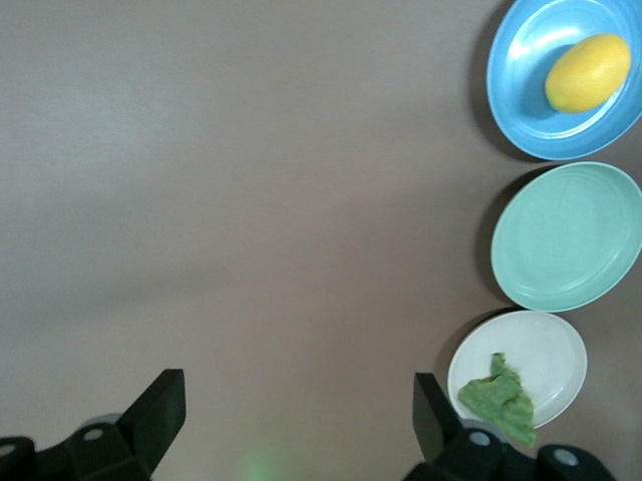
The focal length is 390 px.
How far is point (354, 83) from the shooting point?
0.426 m

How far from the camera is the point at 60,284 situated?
481 millimetres

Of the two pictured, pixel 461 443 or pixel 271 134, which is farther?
pixel 271 134

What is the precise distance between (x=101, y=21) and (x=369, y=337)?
1.570 feet

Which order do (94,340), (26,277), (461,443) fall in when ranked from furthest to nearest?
(94,340) > (26,277) > (461,443)

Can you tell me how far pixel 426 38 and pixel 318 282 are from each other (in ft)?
1.009

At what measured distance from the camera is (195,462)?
591 mm

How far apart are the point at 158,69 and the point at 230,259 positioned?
22.4cm

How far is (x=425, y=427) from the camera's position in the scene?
131 mm

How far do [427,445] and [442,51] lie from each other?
1.359 ft

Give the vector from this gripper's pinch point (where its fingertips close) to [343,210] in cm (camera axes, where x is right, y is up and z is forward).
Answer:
(3.4, 10.3, 30.9)

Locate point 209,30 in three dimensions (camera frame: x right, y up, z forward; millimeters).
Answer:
(-119, 222, 399)

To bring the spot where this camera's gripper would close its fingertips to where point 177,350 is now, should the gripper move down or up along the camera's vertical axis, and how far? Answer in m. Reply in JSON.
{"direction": "down", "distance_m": 0.080}

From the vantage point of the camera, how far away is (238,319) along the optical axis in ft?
1.683

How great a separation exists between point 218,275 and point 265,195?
11.9 centimetres

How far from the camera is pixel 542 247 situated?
50.0 cm

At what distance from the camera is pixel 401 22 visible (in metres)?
0.409

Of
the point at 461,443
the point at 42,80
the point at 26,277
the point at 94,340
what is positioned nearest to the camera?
the point at 461,443

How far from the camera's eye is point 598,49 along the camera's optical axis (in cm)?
37.0

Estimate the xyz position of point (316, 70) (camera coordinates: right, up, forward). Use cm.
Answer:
(-0.8, 18.8, 41.9)

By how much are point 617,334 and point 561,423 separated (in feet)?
0.553

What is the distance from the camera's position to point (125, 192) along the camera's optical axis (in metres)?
0.448

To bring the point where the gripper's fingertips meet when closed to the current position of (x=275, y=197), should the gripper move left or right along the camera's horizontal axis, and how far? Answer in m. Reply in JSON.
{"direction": "left", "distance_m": 0.048}

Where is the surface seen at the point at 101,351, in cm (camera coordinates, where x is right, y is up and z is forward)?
(-29.8, -14.3, 51.6)

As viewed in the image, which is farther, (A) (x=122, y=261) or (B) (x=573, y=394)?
(B) (x=573, y=394)

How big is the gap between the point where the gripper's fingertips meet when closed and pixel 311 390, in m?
0.422

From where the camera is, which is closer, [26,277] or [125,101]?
[125,101]
